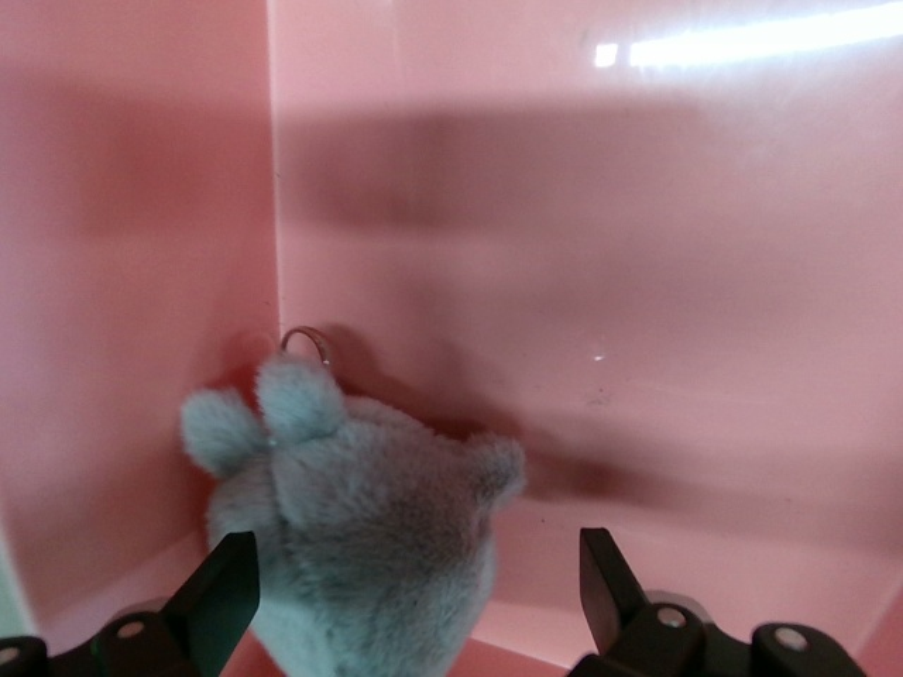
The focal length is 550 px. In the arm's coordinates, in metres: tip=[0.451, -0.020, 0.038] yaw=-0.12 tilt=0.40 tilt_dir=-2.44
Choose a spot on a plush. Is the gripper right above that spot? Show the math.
Plush: at (368, 508)
Spot straight below the gripper: (418, 539)
Error right in the image ≈ -0.007 m
Error up in the image ≈ 0.024 m
Image right, in the arm's axes = (cos(yaw), sin(yaw)) = (cos(-0.12), sin(-0.12)) = (0.993, -0.120)
Image up, in the arm's axes = (-sin(yaw), cos(yaw)) = (0.120, 0.993)
Move = error right × image right + error up × image up = -0.007 × (0.993, -0.120) + 0.024 × (0.120, 0.993) = (-0.004, 0.025) m
New position = tip + move = (0.451, -0.020) + (-0.004, 0.025) = (0.447, 0.005) m
Length of the move = √((-0.004)² + 0.025²) = 0.025 m
Lined up (within 0.02 m)? 0.025 ≥ 0.02, so no
